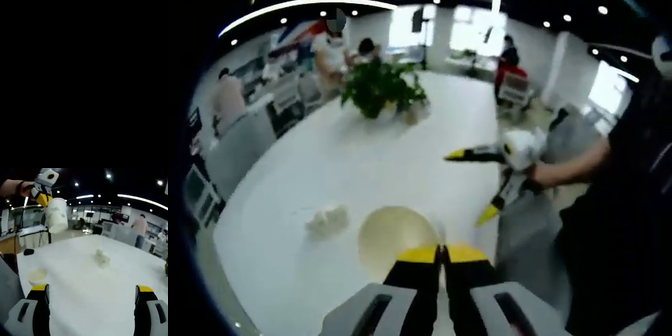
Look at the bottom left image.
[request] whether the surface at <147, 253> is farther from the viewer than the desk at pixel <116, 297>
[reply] Yes
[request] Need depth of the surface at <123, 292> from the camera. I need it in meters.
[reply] 0.250 m
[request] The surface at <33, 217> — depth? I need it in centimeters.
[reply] 474.0 cm
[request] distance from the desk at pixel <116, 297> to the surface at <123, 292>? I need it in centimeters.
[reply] 4.9 cm
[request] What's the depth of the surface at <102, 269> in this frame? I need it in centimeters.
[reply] 40.1 cm
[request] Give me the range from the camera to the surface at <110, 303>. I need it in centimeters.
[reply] 21.0 cm
